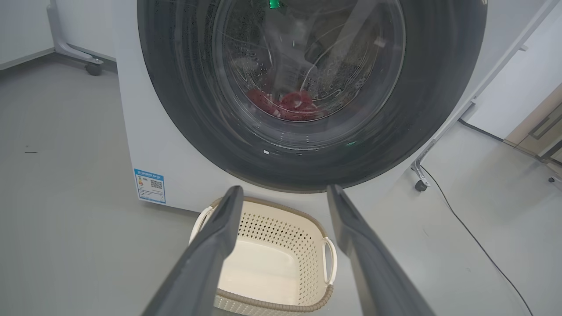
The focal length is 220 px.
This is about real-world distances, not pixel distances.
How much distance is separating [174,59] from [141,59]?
0.182ft

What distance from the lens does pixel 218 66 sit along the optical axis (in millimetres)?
319

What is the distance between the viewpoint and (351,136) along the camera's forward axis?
0.381 meters

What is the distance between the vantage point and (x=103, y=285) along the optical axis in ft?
1.117

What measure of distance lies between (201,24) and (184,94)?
99 millimetres

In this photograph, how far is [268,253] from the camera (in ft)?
1.695

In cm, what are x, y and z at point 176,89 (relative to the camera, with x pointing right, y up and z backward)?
(-15.6, 11.5, -31.5)

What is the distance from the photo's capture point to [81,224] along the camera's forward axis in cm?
37.6

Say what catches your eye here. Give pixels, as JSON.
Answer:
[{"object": "bright red jersey-like garment", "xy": [286, 105]}]

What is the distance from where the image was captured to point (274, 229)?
1.639 ft

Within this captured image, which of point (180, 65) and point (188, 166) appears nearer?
point (180, 65)

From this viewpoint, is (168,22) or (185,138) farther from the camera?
(185,138)

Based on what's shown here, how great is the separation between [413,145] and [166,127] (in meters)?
0.417

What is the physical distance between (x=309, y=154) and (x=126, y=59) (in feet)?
1.052

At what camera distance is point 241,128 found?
37.4 centimetres

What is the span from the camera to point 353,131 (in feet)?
1.264

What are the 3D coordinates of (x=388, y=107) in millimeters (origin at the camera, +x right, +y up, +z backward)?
(173, 96, -343)
